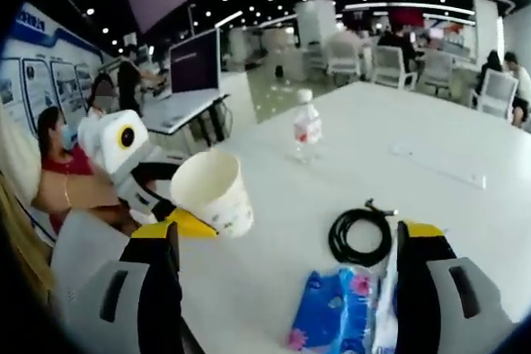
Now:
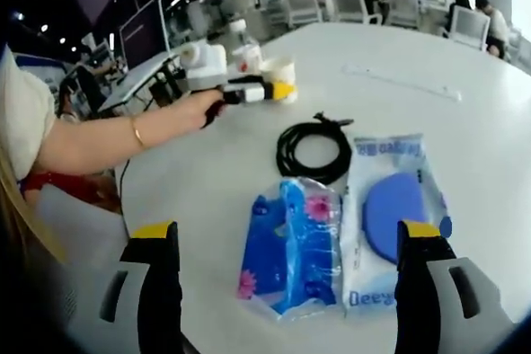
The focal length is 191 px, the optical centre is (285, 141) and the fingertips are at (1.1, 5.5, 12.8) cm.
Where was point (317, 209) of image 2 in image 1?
[360, 286]
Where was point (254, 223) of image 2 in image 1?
[308, 294]
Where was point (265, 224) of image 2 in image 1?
[318, 296]
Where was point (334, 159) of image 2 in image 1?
[378, 246]
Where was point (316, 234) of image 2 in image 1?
[357, 305]
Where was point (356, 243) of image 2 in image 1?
[387, 314]
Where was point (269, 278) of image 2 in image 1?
[318, 336]
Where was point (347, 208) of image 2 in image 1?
[384, 288]
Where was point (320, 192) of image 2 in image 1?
[365, 274]
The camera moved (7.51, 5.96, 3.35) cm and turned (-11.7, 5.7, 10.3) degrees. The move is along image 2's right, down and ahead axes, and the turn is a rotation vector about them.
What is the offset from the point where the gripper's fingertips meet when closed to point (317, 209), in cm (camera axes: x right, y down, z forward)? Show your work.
In image 1: (360, 286)
Lens distortion: too large to triangulate
Depth ≈ 19.7 cm
Right of the camera ≈ 3.5 cm
Down from the camera ≈ 7.5 cm
From the fingertips = (right, down, depth) − fingertips = (3.5, 7.5, 19.7) − (1.1, 5.5, 12.8) = (2.4, 2.0, 6.9) cm
Between the fingers? no
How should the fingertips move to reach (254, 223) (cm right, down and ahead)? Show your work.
In image 1: (308, 294)
Lens distortion: too large to triangulate
Depth ≈ 19.5 cm
Right of the camera ≈ -3.4 cm
Down from the camera ≈ 9.1 cm
From the fingertips = (right, down, depth) − fingertips = (-3.4, 9.1, 19.5) − (1.1, 5.5, 12.8) = (-4.5, 3.6, 6.7) cm
Between the fingers? no
